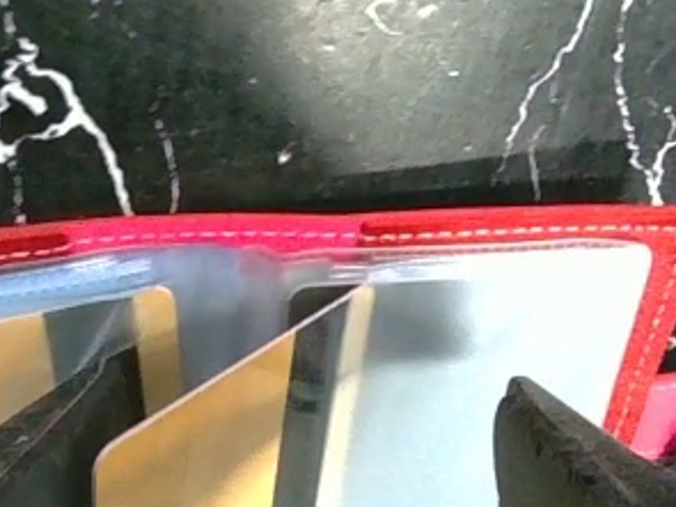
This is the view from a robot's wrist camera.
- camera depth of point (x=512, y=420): 13.6 centimeters.
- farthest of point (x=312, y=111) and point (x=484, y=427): Point (x=484, y=427).
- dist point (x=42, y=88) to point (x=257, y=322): 5.1 centimeters.
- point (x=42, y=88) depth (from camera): 13.0 centimeters.
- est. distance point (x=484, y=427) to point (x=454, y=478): 1.2 centimeters.
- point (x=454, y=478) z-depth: 18.6 centimeters.
